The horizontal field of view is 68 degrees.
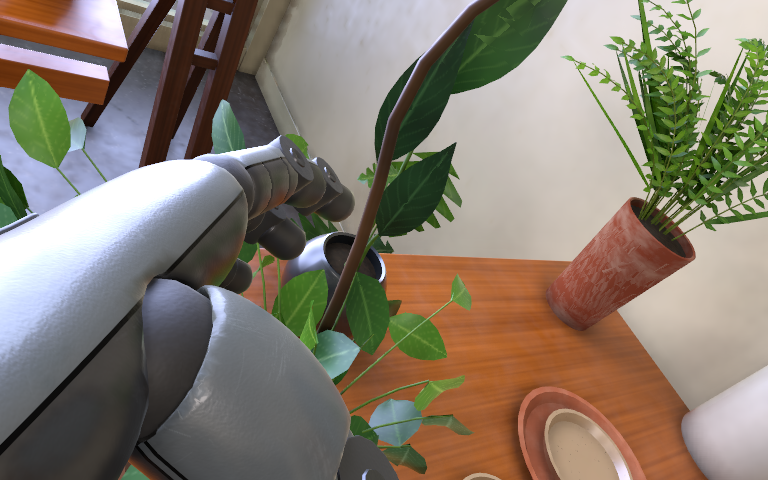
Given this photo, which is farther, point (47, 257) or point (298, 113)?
point (298, 113)

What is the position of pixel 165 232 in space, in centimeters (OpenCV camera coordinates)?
(-3.6, -0.1, 9.3)

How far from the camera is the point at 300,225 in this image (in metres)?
1.934

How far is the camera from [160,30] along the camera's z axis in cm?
213.5

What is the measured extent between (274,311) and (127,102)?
1.805 meters

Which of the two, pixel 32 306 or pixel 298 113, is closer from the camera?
pixel 32 306

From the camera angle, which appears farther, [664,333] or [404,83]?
[664,333]

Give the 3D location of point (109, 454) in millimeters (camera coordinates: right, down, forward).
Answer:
(-32, 25, 67)

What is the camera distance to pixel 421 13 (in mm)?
1636

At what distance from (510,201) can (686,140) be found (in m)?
0.567

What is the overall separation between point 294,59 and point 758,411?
1.895 metres

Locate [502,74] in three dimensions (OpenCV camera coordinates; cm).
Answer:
(11.1, -15.5, 53.4)

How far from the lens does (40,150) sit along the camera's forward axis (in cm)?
31.3

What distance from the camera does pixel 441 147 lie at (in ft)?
5.072

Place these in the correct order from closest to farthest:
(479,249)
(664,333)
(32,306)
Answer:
(32,306) < (664,333) < (479,249)

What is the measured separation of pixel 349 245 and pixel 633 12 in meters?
0.866

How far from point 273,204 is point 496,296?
763 mm

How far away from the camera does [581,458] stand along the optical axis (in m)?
0.718

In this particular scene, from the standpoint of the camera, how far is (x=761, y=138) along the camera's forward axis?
2.545 ft

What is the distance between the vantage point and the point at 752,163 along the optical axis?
0.795 metres

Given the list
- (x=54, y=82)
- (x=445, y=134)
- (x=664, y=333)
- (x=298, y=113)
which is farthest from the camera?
(x=298, y=113)

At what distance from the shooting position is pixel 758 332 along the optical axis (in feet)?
3.093

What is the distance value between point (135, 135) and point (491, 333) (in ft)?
4.754
